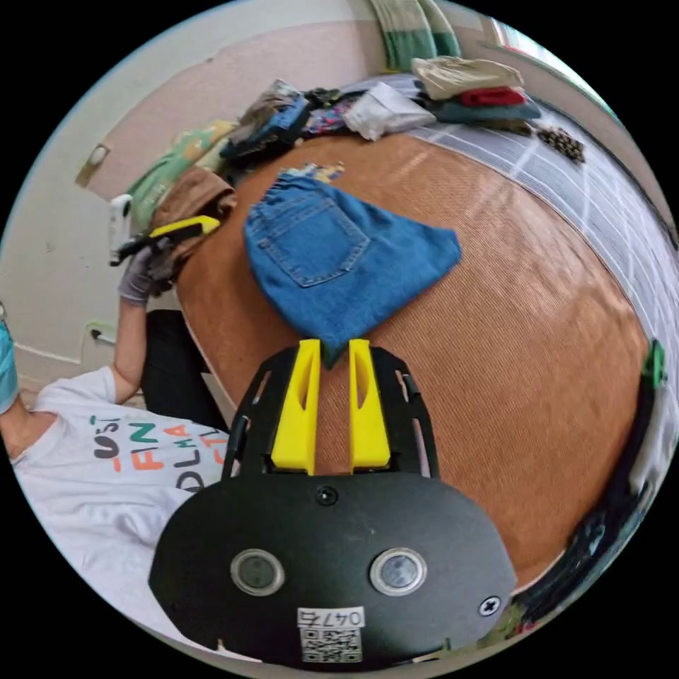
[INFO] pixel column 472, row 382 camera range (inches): 12.0
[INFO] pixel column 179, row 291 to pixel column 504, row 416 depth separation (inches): 12.4
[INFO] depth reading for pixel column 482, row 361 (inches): 12.0
